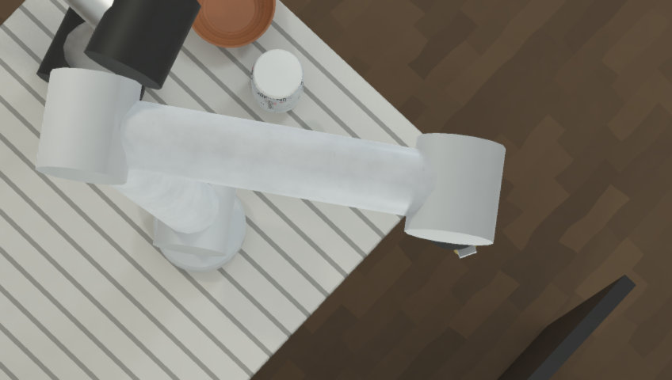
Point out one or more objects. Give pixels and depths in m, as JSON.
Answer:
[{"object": "jar", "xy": [277, 81], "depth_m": 2.982}]

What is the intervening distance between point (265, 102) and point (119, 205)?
9.90 inches

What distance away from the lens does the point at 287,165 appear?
2330 mm

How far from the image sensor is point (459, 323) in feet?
12.09

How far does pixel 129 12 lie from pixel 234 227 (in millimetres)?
597

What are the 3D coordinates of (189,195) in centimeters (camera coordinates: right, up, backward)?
(-17.7, -0.7, -268.4)

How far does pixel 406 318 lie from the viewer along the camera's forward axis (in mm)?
3685

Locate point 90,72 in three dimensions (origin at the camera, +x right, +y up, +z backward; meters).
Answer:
(-0.253, 0.121, -2.288)

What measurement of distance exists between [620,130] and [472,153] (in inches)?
55.93

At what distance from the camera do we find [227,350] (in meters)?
3.04

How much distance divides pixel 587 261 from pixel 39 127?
1063 mm

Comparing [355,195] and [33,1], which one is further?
[33,1]

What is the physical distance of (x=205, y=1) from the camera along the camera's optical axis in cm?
310.3

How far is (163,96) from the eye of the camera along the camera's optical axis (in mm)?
3089

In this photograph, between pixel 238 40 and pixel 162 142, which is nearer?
pixel 162 142

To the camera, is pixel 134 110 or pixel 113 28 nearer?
pixel 134 110

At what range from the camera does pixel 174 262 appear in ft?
9.92

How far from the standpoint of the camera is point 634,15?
3.77 m
